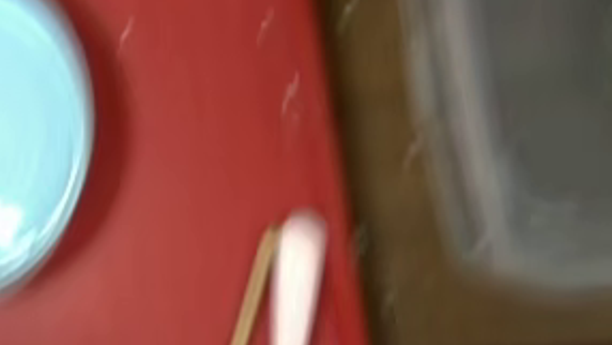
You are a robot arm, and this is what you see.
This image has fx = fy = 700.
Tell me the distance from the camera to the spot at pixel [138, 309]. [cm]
approx. 35.3 centimetres
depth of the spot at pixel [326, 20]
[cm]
approx. 35.0 centimetres
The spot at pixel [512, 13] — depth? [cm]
approx. 34.0 centimetres
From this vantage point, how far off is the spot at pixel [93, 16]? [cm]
approx. 35.8 centimetres
